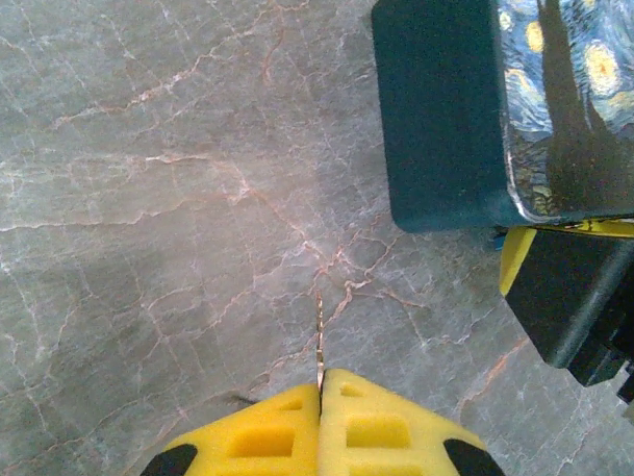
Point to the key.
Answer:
(318, 335)

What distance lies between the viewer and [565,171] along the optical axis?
0.479 ft

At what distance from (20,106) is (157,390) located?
11.4 cm

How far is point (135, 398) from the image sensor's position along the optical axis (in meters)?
0.152

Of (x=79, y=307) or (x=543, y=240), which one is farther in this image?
(x=543, y=240)

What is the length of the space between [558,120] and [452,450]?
0.432ft

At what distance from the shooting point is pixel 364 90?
0.681ft

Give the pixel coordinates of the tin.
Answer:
(446, 116)

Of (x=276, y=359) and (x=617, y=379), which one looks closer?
(x=276, y=359)

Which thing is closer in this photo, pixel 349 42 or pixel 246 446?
pixel 246 446

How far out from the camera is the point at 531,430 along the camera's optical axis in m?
0.239

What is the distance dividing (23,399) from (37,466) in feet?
0.077

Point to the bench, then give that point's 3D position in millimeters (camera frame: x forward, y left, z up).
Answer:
(145, 199), at (159, 67, 15)

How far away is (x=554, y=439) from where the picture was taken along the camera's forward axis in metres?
0.247

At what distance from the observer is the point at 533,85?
142 millimetres

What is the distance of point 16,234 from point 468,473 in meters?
0.155

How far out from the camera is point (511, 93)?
136 mm

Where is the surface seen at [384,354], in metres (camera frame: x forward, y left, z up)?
(0.200, -0.033, -0.057)

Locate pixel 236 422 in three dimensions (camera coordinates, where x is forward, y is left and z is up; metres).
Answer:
(0.071, 0.014, -0.032)

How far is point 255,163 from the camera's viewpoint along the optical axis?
180mm
